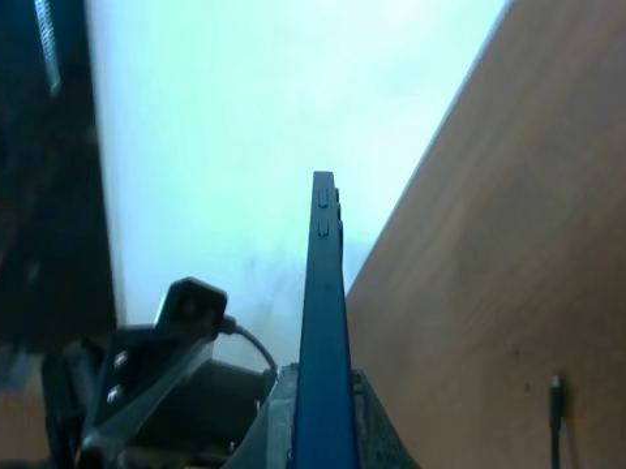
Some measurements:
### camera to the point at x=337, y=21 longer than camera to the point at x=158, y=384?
yes

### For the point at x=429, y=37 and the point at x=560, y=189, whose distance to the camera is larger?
the point at x=429, y=37

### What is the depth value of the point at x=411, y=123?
approx. 48.7 cm

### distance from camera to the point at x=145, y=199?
approx. 57.1 cm

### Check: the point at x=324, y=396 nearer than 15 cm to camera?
yes

